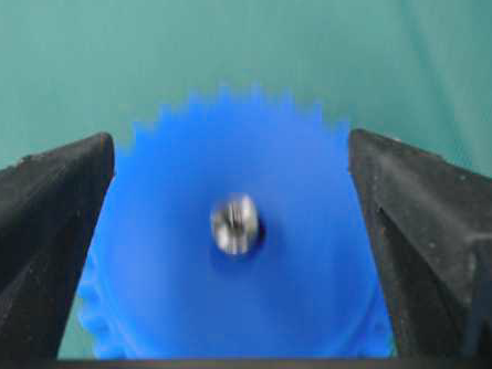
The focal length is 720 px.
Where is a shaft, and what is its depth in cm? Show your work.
Pixel: (234, 223)
Endpoints: (229, 198), (244, 256)
Size in pixels = √((244 − 229)² + (256 − 198)²) = 60 px
Physical size ≈ 1.4 cm
Depth = focal length × physical size / size in pixels = 720 × 1.4 / 60 = 16.8 cm
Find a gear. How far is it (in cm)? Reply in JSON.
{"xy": [166, 280], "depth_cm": 16.2}
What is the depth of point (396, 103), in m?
0.229
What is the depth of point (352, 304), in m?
0.158
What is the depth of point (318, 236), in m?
0.164
